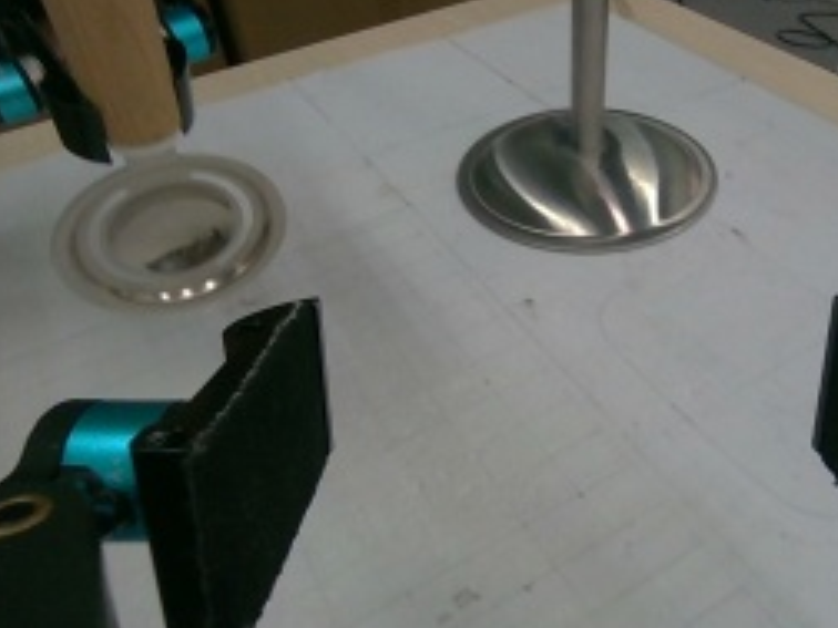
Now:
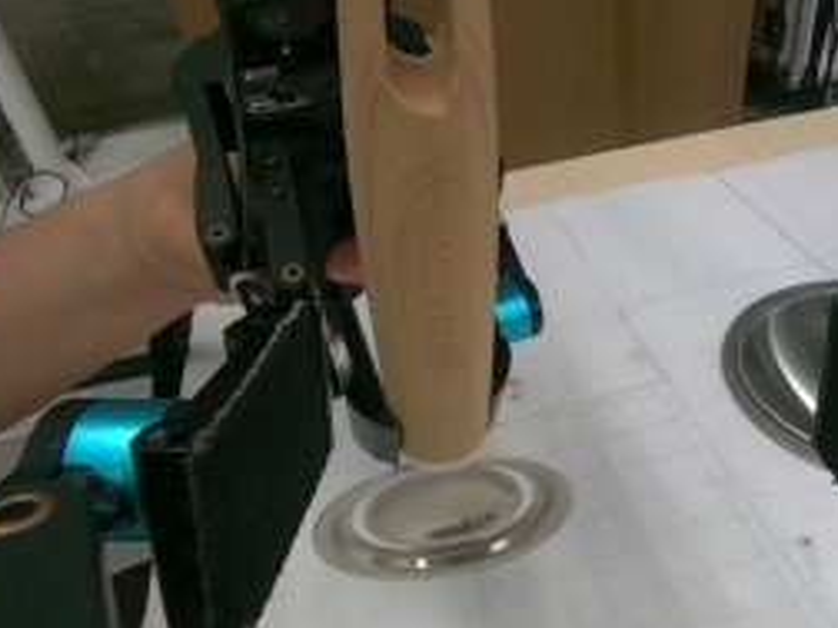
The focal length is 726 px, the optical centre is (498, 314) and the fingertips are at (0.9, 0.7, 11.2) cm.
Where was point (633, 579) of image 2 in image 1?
[390, 355]
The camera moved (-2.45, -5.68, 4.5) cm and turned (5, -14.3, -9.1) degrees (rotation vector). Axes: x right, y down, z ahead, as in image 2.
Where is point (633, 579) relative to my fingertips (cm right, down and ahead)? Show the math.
Match in image 1: (390, 355)
Lens distortion: small
Without the rotation = (390, 355) rotated by (-5, 14.3, 9.1) degrees = (561, 415)
Disparity in y = 415 - 579 = -164 px
Pixels from centre = 415 - 314 = 101 px
Depth = (focal length × move down - pixels from centre × move ahead) / disparity = (726 × (-5.68) - 101 × 4.5) / (-164) = (-4123.68 - 454.5) / (-164) = -4578.18 / (-164) = 27.9 cm
Right of the camera = (x - centre x) × depth / focal length = (633 - 498) × 27.9 / 726 = 5.2 cm
Down from the camera = (y - centre y) × depth / focal length = (579 - 314) × 27.9 / 726 = 10.2 cm
From the fingertips = (right, down, depth) - fingertips = (5.2, 10.2, 27.9) - (0.9, 0.7, 11.2) = (4.3, 9.5, 16.7) cm
Would the fingertips close on that exact spot? no
